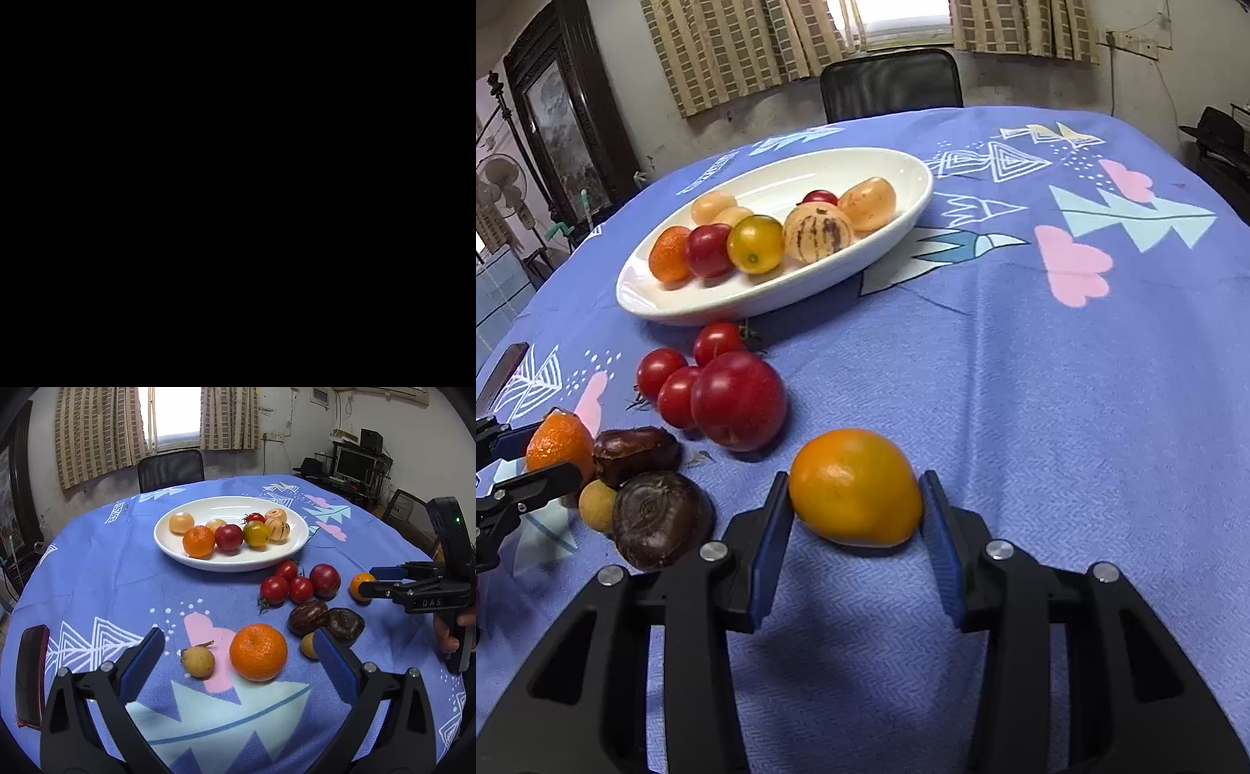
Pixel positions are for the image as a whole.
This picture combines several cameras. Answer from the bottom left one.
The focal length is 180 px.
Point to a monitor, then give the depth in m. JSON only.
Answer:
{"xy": [354, 466], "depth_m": 1.205}

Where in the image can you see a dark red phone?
[30,676]

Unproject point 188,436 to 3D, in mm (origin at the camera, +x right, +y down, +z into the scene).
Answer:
(-351, -1005, 1000)

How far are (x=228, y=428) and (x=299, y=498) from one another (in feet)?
3.073

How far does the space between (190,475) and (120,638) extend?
1112mm

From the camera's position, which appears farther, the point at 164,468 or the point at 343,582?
the point at 164,468

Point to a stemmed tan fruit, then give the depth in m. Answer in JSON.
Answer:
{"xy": [198, 661], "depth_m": 0.127}

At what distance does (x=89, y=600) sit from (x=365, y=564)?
16.67 inches

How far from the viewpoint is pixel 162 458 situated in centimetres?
88.0

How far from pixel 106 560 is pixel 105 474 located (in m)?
1.164

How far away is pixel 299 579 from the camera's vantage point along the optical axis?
0.192 meters

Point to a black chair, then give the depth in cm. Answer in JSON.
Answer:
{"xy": [170, 468], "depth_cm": 93.4}

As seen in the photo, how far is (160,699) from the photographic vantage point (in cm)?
11.5

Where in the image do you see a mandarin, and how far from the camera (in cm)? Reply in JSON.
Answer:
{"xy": [257, 651], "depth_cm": 12.0}

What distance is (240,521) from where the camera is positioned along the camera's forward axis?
0.344 meters

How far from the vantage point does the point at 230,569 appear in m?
0.208

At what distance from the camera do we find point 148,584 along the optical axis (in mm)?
217

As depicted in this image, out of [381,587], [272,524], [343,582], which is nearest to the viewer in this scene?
[381,587]

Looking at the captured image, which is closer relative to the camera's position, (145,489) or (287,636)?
(287,636)

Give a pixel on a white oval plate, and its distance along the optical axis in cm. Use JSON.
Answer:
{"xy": [285, 553], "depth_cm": 20.8}

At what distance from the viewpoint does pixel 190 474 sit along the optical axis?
99.9 cm

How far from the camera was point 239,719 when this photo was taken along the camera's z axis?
10.7cm

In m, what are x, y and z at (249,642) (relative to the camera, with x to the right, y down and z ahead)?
(0.009, 0.048, 0.126)
